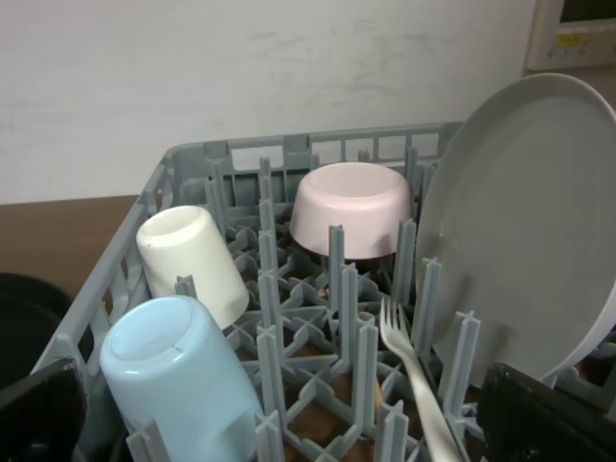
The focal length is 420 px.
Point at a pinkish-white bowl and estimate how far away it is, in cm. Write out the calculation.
Position in the image: (354, 193)
Endpoints: (296, 202), (408, 217)
Apparent size = √((408 − 296)² + (217 − 202)²) = 113 px
True size ≈ 9.7 cm
Depth = focal length × true size ÷ apparent size = 420 × 9.7 ÷ 113 = 36.1 cm
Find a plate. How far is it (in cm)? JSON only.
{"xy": [534, 222], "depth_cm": 24.2}
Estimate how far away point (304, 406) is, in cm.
26.6
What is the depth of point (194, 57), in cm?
53.8
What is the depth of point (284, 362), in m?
0.295
